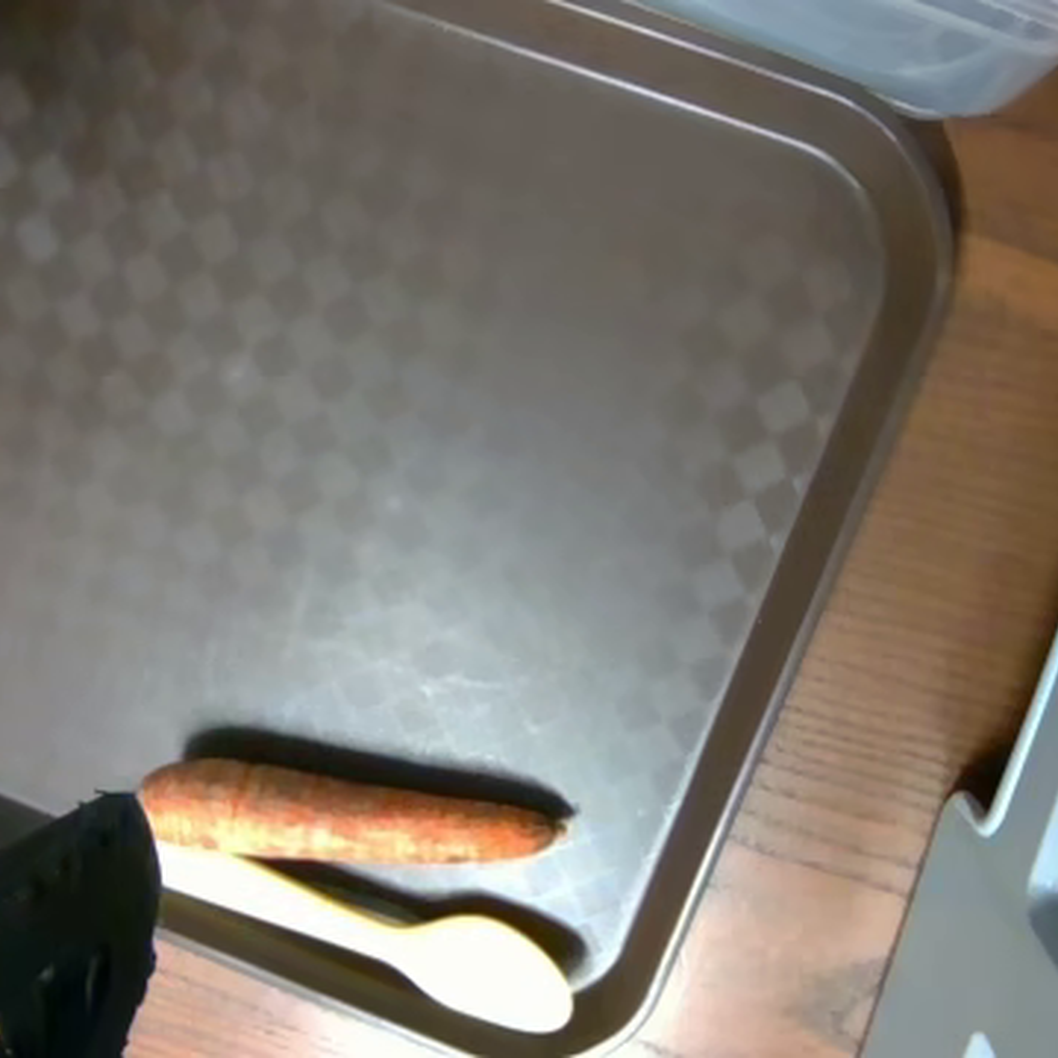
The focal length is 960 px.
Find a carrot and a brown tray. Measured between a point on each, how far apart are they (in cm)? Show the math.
Carrot: pixel (251, 809), depth ≈ 27.7 cm
Brown tray: pixel (298, 354), depth ≈ 27.6 cm
Gap in the image plane ≈ 13.3 cm
Depth gap = 27.7 − 27.6 = 0.1 cm
Distance = √(gap in the image plane² + depth gap²) = √(13.3² + 0.1²) = 13.3 cm
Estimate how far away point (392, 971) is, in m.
0.30
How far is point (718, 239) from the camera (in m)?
0.26
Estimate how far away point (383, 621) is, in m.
0.29
